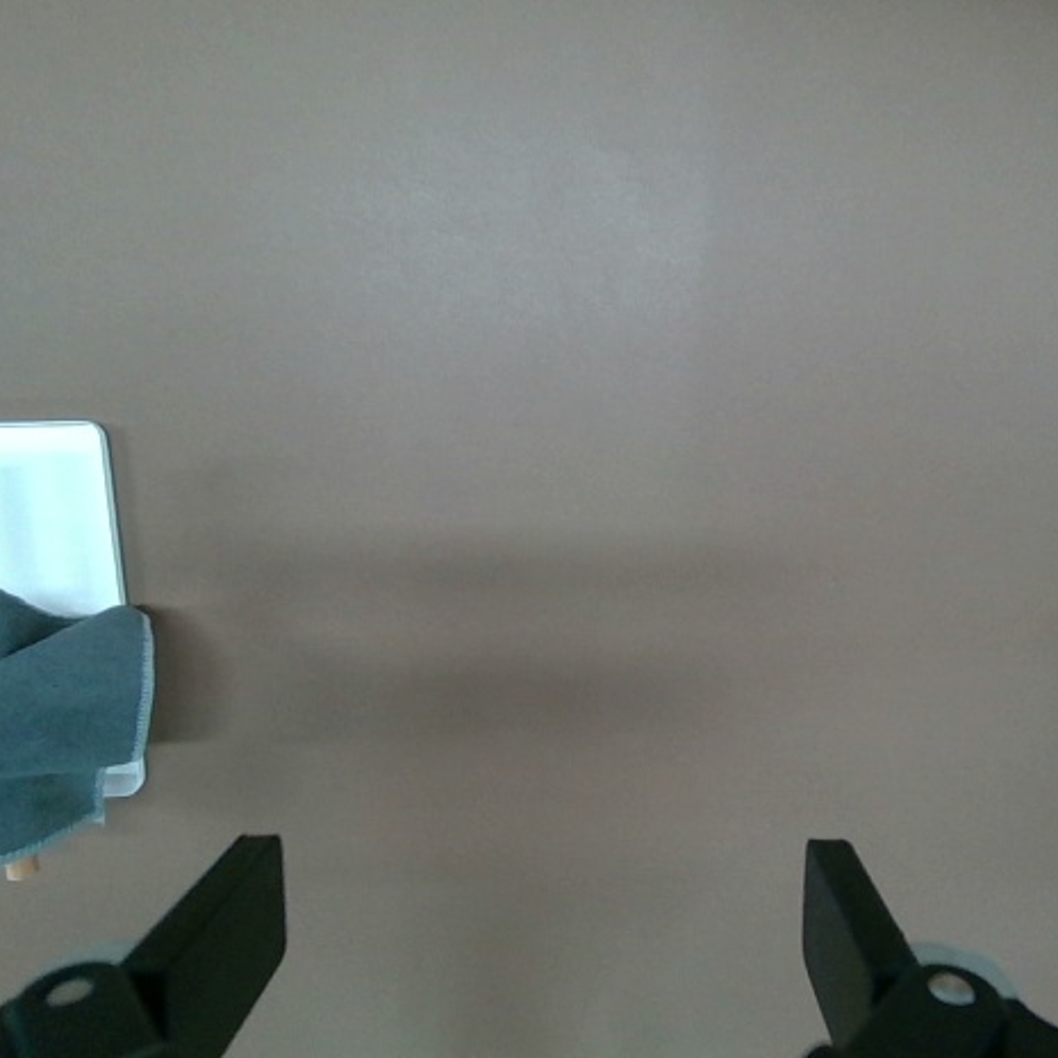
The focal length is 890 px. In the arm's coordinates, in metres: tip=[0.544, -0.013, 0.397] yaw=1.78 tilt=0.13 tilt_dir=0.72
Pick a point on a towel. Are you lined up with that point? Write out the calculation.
Towel: at (3, 704)
Where the gripper would land: (547, 493)
Offset right in the picture ≈ -0.276 m
Offset up in the picture ≈ -0.078 m
Picture right, in the arm's axes = (cos(yaw), sin(yaw)) = (cos(1.78), sin(1.78)) = (-0.208, 0.978)
Picture up, in the arm's axes = (-sin(yaw), cos(yaw)) = (-0.978, -0.208)
Move = offset right · picture right + offset up · picture up = -0.276 · (-0.208, 0.978) + (-0.078) · (-0.978, -0.208) = (0.134, -0.254) m
New position = tip + move = (0.544, -0.013) + (0.134, -0.254) = (0.678, -0.267) m
Distance to move = √(0.134² + (-0.254)²) = 0.287 m
Lined up (within 0.02 m)? 0.287 ≥ 0.02, so no
